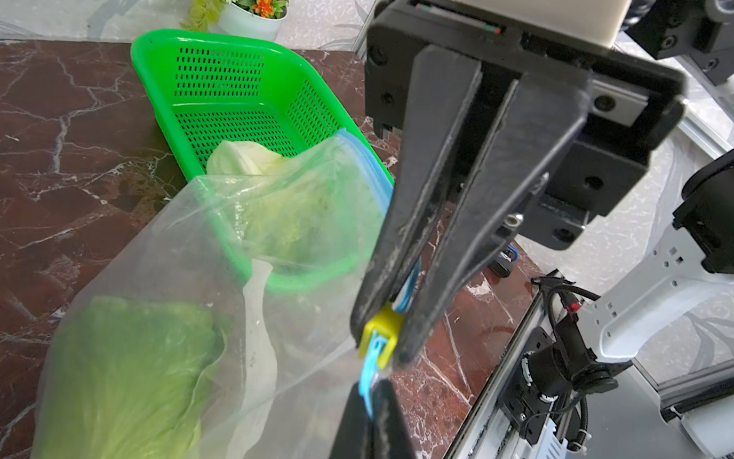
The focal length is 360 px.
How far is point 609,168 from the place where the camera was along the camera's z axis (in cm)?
11.5

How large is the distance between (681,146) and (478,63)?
0.741 metres

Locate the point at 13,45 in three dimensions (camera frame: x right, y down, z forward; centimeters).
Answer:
(-44.9, -22.1, 44.9)

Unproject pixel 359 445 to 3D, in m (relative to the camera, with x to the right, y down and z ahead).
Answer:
(-0.001, 0.040, 0.075)

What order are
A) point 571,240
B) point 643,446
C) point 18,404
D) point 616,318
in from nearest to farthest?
1. point 571,240
2. point 18,404
3. point 616,318
4. point 643,446

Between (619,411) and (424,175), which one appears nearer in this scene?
(424,175)

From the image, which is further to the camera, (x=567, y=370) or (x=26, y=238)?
(x=567, y=370)

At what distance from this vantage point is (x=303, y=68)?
577mm

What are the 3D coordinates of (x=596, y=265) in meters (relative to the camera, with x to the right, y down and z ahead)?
(0.494, 0.070, 0.768)

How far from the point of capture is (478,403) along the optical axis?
0.529 m

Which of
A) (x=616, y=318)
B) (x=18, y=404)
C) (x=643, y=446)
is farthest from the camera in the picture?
(x=643, y=446)

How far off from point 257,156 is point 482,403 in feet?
1.429

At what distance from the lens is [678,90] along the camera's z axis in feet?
0.323

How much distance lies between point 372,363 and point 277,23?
24.78 inches

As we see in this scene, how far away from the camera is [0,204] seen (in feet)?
1.168

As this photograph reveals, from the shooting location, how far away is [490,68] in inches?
4.05

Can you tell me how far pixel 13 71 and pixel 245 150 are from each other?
29.7 cm

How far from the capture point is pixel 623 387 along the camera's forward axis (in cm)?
69.8

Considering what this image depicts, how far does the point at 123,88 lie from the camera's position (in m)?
0.497

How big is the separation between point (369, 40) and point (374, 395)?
0.336 feet

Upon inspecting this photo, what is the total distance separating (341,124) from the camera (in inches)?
21.65

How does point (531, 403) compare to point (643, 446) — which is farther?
point (643, 446)

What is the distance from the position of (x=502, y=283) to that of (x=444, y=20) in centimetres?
64.8
